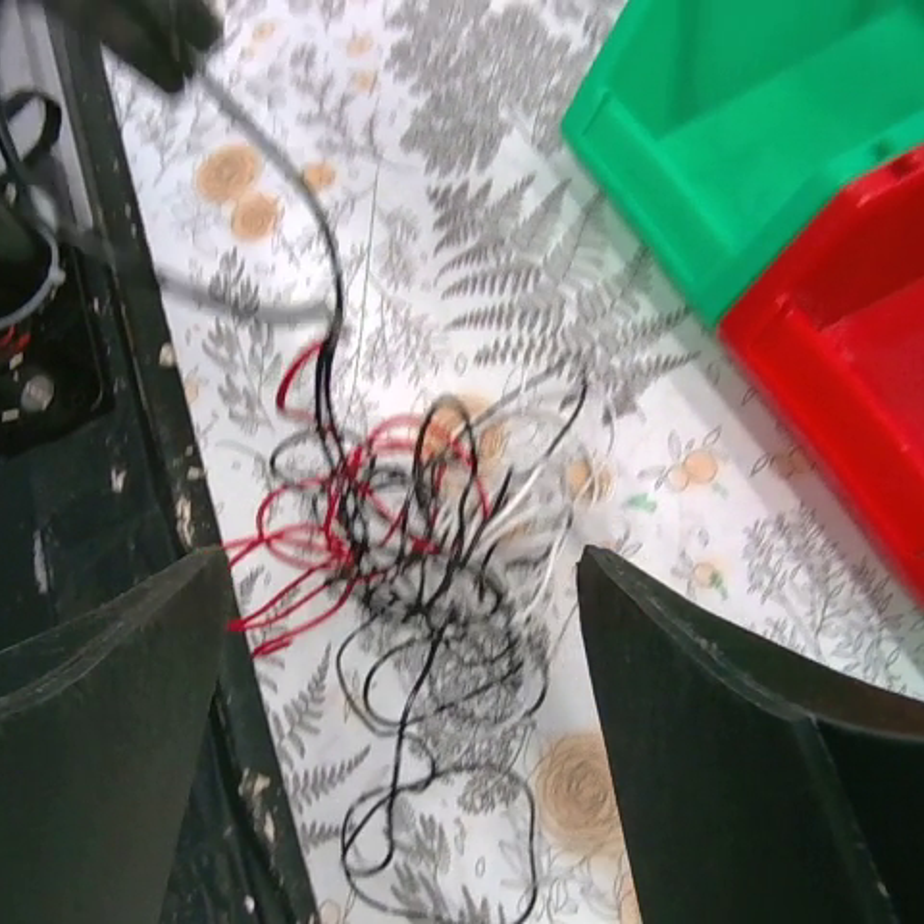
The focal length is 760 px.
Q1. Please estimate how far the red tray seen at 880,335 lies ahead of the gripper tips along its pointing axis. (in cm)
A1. 14.6

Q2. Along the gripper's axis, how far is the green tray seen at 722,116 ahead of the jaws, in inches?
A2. 10.5

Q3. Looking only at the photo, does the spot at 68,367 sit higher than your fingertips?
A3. yes

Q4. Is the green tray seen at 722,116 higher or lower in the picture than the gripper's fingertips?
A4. higher

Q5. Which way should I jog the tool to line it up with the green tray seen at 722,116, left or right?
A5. right

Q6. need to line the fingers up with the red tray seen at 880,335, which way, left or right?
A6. right

